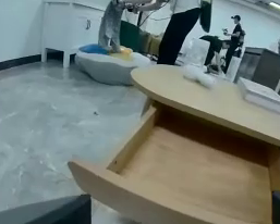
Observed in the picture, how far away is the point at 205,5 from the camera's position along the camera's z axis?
1.34 meters

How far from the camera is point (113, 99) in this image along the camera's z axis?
4.620ft

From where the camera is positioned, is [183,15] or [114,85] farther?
[114,85]

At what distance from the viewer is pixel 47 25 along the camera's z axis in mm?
1903

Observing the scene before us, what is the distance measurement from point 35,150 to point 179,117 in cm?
69.9

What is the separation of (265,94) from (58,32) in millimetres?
2218

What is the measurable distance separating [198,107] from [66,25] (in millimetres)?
2048

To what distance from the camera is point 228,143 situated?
40.2 cm

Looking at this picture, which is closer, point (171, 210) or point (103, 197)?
point (171, 210)

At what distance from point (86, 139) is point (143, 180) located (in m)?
0.66

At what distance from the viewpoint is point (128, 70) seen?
1685 millimetres

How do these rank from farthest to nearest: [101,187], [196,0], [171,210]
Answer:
[196,0]
[101,187]
[171,210]

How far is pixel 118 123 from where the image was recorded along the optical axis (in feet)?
3.56

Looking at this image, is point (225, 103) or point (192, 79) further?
point (192, 79)

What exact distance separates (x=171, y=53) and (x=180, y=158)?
146.9 centimetres

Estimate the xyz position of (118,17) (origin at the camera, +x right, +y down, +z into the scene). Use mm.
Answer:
(-278, -1037, 1737)

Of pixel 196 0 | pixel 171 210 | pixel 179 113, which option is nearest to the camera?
pixel 171 210

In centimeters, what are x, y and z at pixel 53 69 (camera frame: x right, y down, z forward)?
(-101.8, -49.4, 189.9)

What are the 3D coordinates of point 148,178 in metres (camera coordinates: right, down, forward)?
(0.013, 0.127, 0.302)

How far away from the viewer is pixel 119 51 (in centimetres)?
201.9

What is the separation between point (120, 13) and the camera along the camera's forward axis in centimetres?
171.6

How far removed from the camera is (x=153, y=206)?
0.20 metres

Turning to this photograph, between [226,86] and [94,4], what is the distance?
212.1cm
